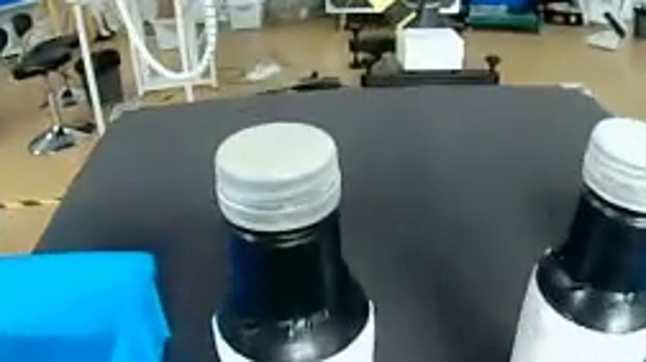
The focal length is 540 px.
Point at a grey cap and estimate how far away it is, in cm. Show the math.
Pixel: (278, 183)
Edges: (216, 178), (339, 178)
Apparent size = 339 - 216 = 123 px
Physical size ~ 3.8 cm
Depth = focal length * physical size / apparent size = 540 * 3.8 / 123 = 16.7 cm
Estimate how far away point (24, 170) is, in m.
2.13
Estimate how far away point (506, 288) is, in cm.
40.8
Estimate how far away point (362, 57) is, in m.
2.90
